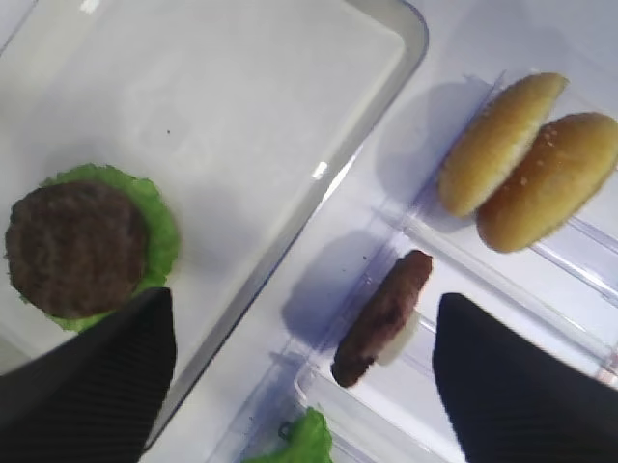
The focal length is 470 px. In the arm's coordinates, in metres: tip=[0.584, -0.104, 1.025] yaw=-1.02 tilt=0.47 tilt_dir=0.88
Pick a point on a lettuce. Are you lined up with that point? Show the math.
Lettuce: pixel (164, 236)
Spot straight below the gripper: (357, 273)
Offset right in the picture ≈ -0.129 m
Offset up in the picture ≈ 0.025 m
Picture right, in the arm's axes = (cos(yaw), sin(yaw)) = (cos(-1.02), sin(-1.02)) = (0.523, -0.852)
Picture up, in the arm's axes = (-sin(yaw), cos(yaw)) = (0.852, 0.523)
Move = offset right * picture right + offset up * picture up = -0.129 * (0.523, -0.852) + 0.025 * (0.852, 0.523) = (-0.046, 0.123) m
Target = tip + move = (0.584, -0.104) + (-0.046, 0.123) = (0.538, 0.019) m
Distance to move = sqrt((-0.046)^2 + 0.123^2) = 0.131 m
Lined up (within 0.02 m)? 0.131 >= 0.02, so no
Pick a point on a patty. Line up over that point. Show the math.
Patty: pixel (75, 236)
Spot straight below the gripper: (357, 273)
Offset right in the picture ≈ -0.179 m
Offset up in the picture ≈ 0.024 m
Picture right, in the arm's axes = (cos(yaw), sin(yaw)) = (cos(-1.02), sin(-1.02)) = (0.523, -0.852)
Picture up, in the arm's axes = (-sin(yaw), cos(yaw)) = (0.852, 0.523)
Move = offset right * picture right + offset up * picture up = -0.179 * (0.523, -0.852) + 0.024 * (0.852, 0.523) = (-0.073, 0.165) m
Target = tip + move = (0.584, -0.104) + (-0.073, 0.165) = (0.511, 0.061) m
Distance to move = sqrt((-0.073)^2 + 0.165^2) = 0.180 m
Lined up already (within 0.02 m)? 0.180 >= 0.02, so no
